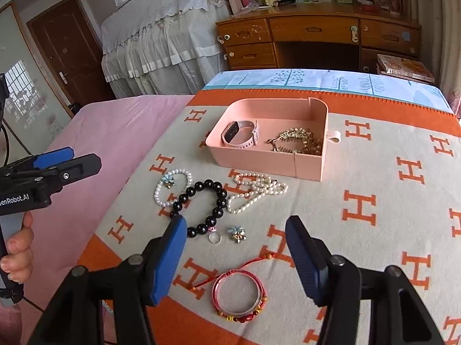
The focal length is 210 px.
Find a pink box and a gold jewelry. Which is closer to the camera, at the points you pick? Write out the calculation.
Pink box: at (275, 115), depth: about 37.2 cm
Gold jewelry: at (294, 134), depth: about 33.1 cm
Compare the depths: 33.1 < 37.2
Closer: gold jewelry
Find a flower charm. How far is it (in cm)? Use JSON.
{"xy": [237, 232], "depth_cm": 24.5}
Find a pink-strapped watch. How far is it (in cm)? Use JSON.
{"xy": [230, 132], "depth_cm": 36.1}
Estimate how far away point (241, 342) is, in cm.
16.2
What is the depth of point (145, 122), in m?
0.81
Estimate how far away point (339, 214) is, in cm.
22.9
